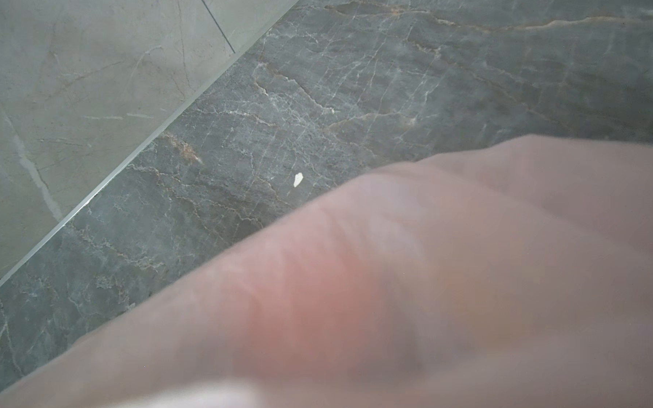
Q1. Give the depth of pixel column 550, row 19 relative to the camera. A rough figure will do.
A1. 16 centimeters.

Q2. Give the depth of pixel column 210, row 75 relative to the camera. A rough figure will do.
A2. 32 centimeters.

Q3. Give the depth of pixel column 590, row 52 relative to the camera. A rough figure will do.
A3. 15 centimeters.

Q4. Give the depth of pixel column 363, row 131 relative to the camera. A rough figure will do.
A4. 17 centimeters.

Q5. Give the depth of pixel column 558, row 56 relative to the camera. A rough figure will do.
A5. 15 centimeters.

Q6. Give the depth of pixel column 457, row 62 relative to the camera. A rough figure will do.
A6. 17 centimeters.

